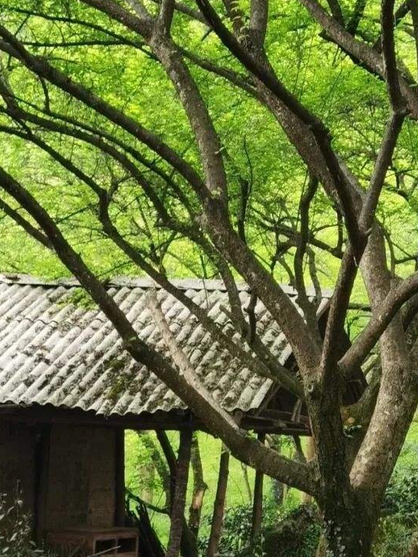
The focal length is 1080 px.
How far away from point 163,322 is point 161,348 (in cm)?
537

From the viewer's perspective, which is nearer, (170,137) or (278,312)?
(278,312)

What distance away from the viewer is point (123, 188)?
14552 millimetres

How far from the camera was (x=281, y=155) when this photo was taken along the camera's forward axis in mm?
11220

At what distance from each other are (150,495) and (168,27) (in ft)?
82.5

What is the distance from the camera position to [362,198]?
8.50 metres

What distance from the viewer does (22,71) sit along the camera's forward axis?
11099 mm

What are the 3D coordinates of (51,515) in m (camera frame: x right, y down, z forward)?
(-2.41, 3.62, 16.53)

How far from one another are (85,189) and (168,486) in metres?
12.2

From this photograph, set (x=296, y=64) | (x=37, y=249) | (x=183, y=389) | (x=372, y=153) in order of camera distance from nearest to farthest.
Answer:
1. (x=183, y=389)
2. (x=296, y=64)
3. (x=372, y=153)
4. (x=37, y=249)

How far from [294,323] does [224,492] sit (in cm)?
913

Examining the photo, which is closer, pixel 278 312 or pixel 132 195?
pixel 278 312

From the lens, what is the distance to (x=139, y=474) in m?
28.8

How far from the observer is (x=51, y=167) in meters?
13.7

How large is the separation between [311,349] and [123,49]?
13.5 feet

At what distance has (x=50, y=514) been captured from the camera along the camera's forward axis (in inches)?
651

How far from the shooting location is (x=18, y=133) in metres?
8.93

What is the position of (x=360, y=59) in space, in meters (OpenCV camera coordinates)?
(1.24, -1.79, 8.87)

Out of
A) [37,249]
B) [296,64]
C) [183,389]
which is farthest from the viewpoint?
[37,249]

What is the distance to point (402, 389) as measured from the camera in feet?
28.4

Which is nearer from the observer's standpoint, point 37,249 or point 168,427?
point 168,427

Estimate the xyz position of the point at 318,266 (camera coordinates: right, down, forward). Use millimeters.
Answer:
(3027, -327, 29686)

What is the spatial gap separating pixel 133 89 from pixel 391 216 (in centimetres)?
801
